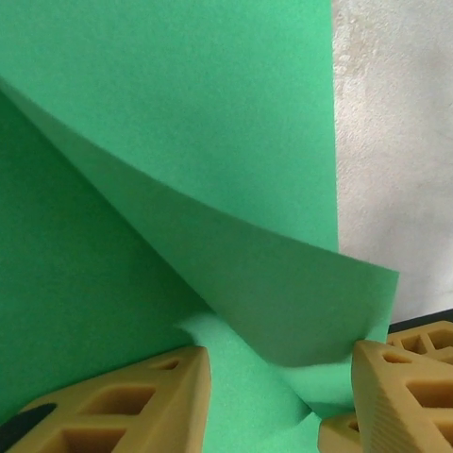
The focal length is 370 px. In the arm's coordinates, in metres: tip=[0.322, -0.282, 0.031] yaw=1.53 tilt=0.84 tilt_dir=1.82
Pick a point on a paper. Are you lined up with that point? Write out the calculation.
Paper: at (147, 160)
Going straight down, the gripper lands at: (259, 348)
Offset right in the image: about -0.024 m
Offset up in the image: about 0.050 m
Image right, in the arm's axes = (cos(yaw), sin(yaw)) = (cos(1.53), sin(1.53)) = (0.041, 0.999)
Image up, in the arm's axes = (-sin(yaw), cos(yaw)) = (-0.999, 0.041)
Move = offset right * image right + offset up * image up = -0.024 * (0.041, 0.999) + 0.050 * (-0.999, 0.041) = (-0.051, -0.022) m
New position = tip + move = (0.322, -0.282) + (-0.051, -0.022) = (0.271, -0.304) m
Distance to move = sqrt((-0.051)^2 + (-0.022)^2) = 0.056 m
Lined up (within 0.02 m)? 0.056 >= 0.02, so no
